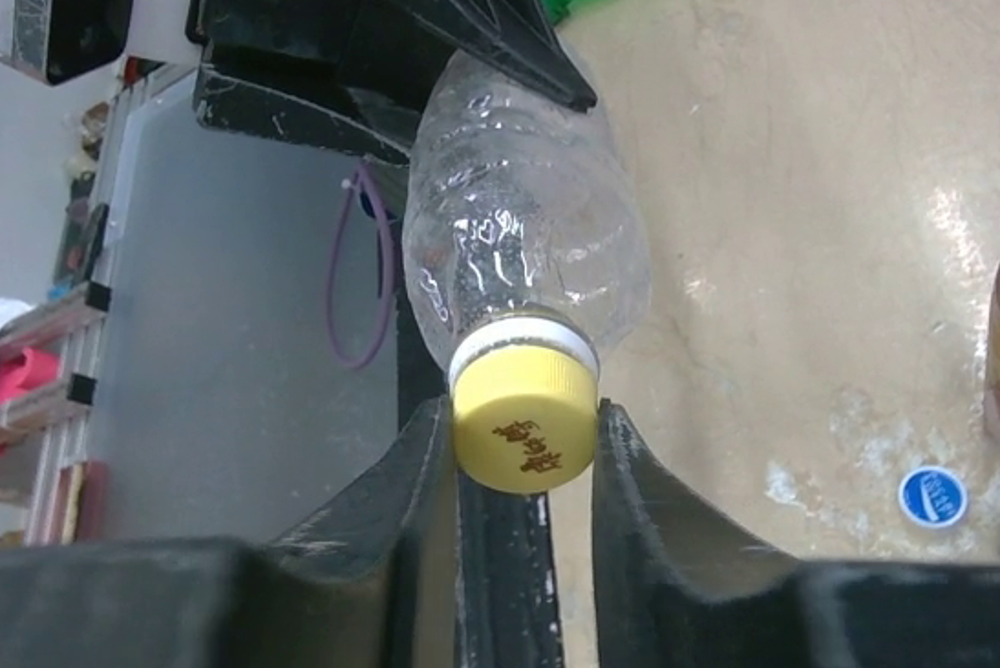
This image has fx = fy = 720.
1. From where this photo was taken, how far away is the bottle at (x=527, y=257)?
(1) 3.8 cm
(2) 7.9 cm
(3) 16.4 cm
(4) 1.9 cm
(3)
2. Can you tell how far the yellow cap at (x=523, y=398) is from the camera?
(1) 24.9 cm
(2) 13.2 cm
(2)
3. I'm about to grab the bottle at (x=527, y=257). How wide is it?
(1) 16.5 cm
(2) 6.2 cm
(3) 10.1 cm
(2)
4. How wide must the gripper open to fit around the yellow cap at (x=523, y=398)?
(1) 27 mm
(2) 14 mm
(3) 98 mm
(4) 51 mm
(1)
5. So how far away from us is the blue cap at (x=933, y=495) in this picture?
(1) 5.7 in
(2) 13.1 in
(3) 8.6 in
(2)
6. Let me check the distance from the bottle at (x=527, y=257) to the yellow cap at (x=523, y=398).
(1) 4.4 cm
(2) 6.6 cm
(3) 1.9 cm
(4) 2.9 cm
(1)
